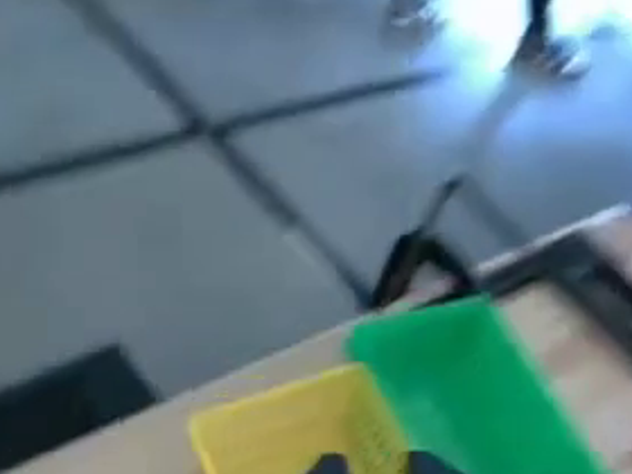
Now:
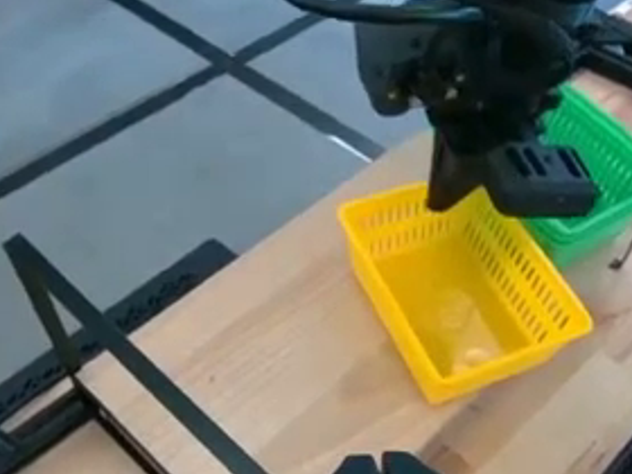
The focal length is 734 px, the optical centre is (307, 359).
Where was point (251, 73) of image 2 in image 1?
[231, 145]
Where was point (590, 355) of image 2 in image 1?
out of view
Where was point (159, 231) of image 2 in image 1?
[84, 290]
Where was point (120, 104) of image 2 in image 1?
[81, 146]
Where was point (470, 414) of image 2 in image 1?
out of view
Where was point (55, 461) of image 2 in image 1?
out of view
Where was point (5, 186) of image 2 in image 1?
out of view
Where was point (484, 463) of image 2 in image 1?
out of view
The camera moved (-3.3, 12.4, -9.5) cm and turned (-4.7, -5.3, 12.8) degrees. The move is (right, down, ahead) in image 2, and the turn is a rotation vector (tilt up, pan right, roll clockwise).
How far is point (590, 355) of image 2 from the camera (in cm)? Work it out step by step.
In image 1: out of view, so can't triangulate
Estimated depth ≈ 57.0 cm
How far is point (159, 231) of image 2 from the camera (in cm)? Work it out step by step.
In image 1: (84, 290)
Lens distortion: small
Without the rotation = (84, 290) rotated by (4.7, 5.3, -12.8) degrees = (138, 275)
Disparity in y = 275 − 231 = 44 px
Pixels from centre = 275 − 359 = -84 px
Depth = (focal length × move down − pixels from centre × move ahead) ÷ disparity = (734 × 12.4 − (-84) × (-9.5)) ÷ 44 = (9101.6 − 798) ÷ 44 = 8303.6 ÷ 44 = 188.7 cm
